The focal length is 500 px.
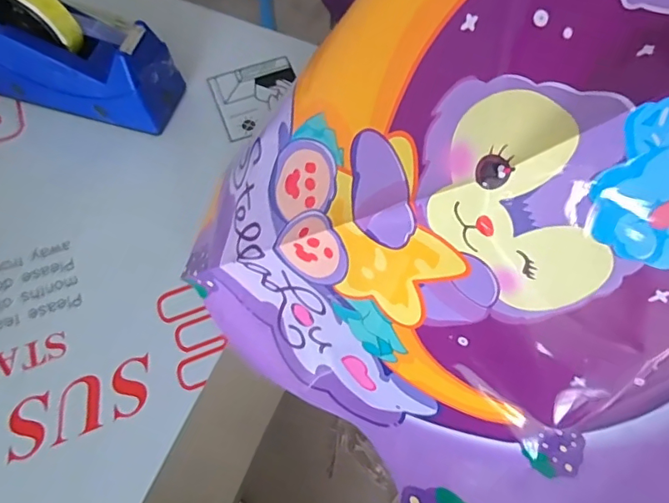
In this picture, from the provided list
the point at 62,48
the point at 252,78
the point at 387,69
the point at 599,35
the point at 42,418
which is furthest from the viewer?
the point at 252,78

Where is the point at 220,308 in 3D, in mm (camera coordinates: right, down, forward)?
(-97, 49, 437)

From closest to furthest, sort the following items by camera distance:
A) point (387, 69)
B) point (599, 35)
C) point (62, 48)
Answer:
1. point (599, 35)
2. point (387, 69)
3. point (62, 48)

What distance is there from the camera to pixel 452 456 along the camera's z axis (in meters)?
0.352

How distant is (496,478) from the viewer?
33.2 centimetres

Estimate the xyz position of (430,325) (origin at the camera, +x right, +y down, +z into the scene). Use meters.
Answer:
(0.057, 0.044, 0.294)

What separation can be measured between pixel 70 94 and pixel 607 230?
0.504 metres

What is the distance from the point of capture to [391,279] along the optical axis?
11.16 inches

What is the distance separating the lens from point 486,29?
0.203m

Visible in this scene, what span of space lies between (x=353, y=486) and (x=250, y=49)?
0.691m

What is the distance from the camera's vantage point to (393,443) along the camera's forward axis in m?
0.384

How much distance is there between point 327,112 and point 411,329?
0.136 metres

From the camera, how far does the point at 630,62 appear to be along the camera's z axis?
0.190 metres

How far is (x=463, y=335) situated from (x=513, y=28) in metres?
0.164

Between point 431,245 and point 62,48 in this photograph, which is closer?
point 431,245

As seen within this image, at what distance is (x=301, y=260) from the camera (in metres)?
0.329

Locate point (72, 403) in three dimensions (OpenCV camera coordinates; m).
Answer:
(-0.214, 0.124, 0.424)

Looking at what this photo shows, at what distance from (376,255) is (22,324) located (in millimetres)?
347

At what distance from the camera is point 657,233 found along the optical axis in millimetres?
207

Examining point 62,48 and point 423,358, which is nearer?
point 423,358

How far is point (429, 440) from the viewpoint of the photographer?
1.184ft

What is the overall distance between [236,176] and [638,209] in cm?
27.5
